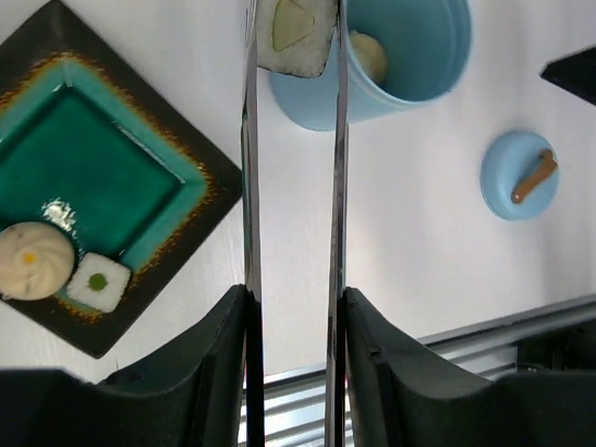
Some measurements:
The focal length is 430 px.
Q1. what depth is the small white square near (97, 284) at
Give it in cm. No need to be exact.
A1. About 34 cm

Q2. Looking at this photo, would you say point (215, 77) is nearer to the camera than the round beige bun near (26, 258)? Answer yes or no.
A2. No

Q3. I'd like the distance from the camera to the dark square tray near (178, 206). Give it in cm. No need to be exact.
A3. About 38 cm

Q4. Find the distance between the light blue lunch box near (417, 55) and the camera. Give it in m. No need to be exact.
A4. About 0.35 m

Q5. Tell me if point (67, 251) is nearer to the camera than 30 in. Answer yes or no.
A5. Yes

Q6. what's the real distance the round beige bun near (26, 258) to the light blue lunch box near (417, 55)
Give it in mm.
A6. About 342 mm

